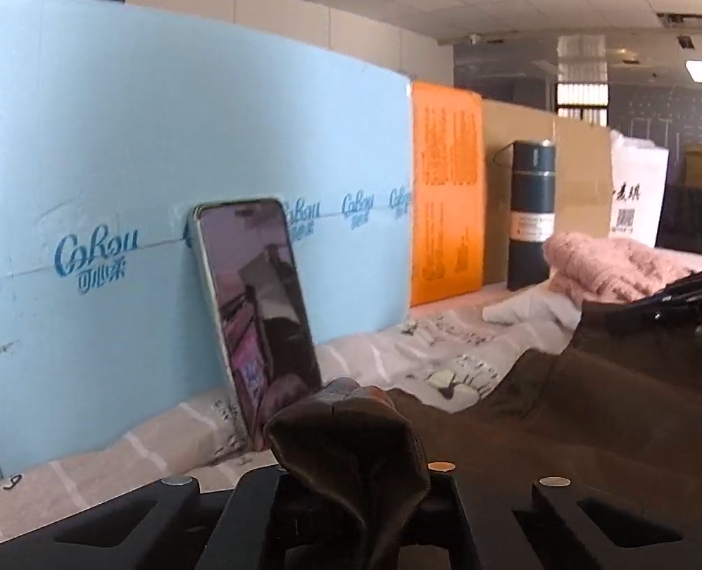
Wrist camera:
- I need the depth offset of the surface at (248, 360) relative to the surface at (31, 483), please. Answer in cm. Digits only.
= 10.4
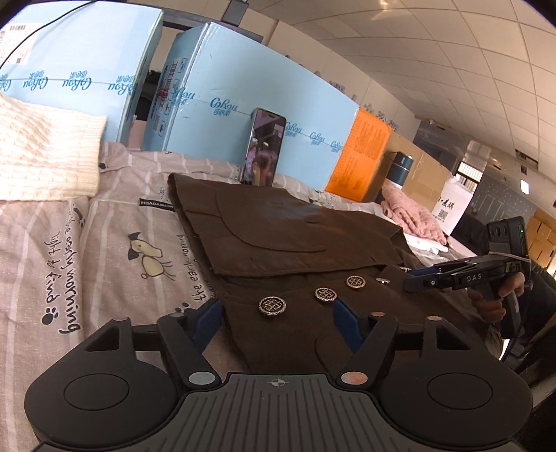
- I need the depth offset of the surface at (420, 108) relative to the surface at (389, 78), please. Answer in cm. Digits only.
= 68.1
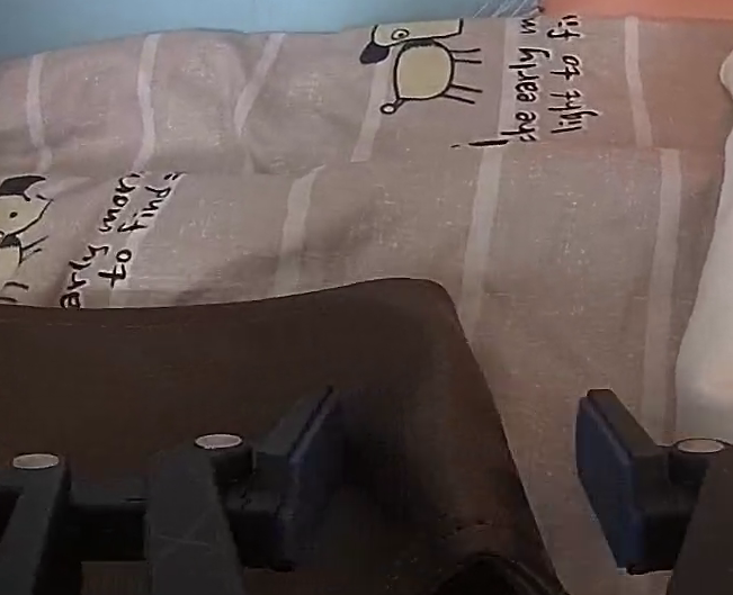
- I need the depth offset of the surface at (339, 170) relative to the surface at (85, 315), please. Answer in cm. Digits only.
= 3.0
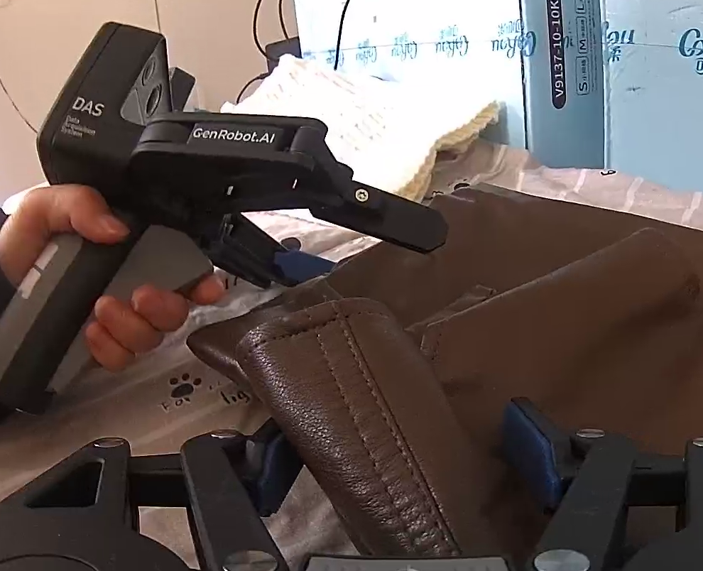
- I need the depth offset of the surface at (452, 180) relative to the surface at (680, 155), please. Answer in cm. Digits only.
= 13.1
